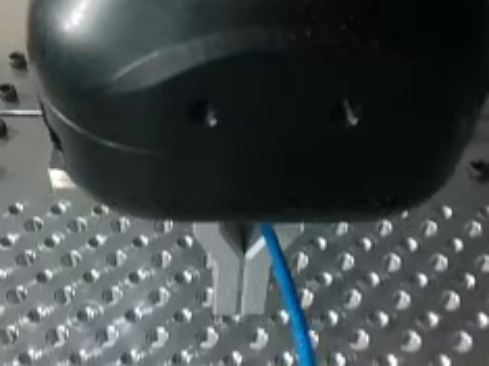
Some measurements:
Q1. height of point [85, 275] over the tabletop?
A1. about 0 millimetres

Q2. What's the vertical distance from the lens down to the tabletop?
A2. about 215 millimetres

